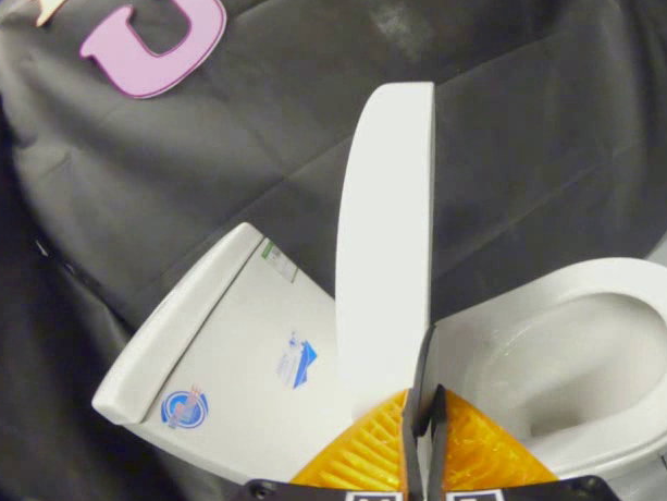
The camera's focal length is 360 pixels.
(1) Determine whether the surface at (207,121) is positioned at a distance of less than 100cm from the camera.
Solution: yes
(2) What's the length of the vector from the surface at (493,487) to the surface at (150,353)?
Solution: about 31.9cm
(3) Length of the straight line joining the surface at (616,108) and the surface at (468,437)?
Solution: about 94.7cm
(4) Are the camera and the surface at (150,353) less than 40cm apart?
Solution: yes
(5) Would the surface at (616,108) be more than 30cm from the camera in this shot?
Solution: yes
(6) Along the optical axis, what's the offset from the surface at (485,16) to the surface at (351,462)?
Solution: about -44.2cm
